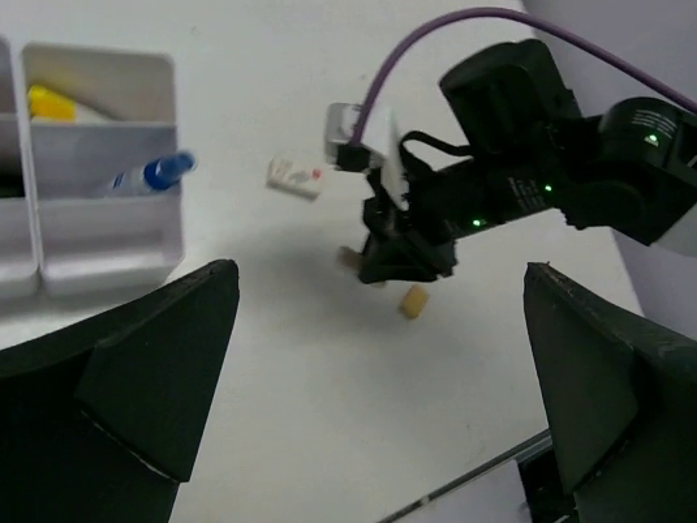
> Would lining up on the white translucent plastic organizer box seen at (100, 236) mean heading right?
No.
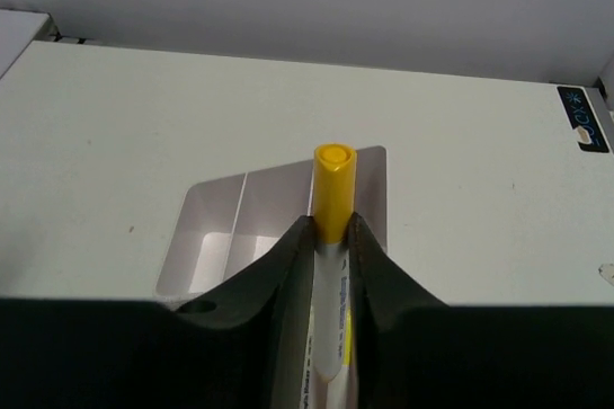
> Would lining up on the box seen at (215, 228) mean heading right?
No.
